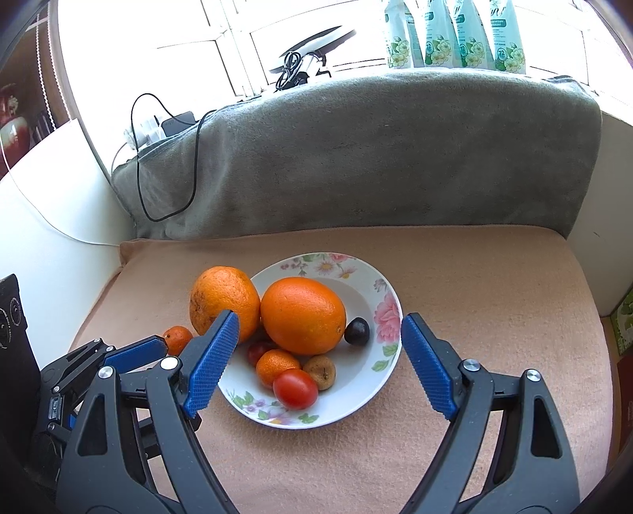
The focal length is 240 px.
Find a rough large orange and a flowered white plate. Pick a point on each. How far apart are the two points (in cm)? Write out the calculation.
Rough large orange: pixel (302, 313), depth ≈ 17.3 cm
Flowered white plate: pixel (363, 370), depth ≈ 16.9 cm
Gap across the image ≈ 6.6 cm
Depth gap = 17.3 - 16.9 = 0.4 cm
Distance = √(gap across the image² + depth gap²) = √(6.6² + 0.4²) = 6.6 cm
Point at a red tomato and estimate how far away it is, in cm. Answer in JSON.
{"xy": [295, 388], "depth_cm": 14.8}
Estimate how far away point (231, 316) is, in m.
0.106
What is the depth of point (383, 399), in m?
0.160
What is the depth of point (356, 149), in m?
0.222
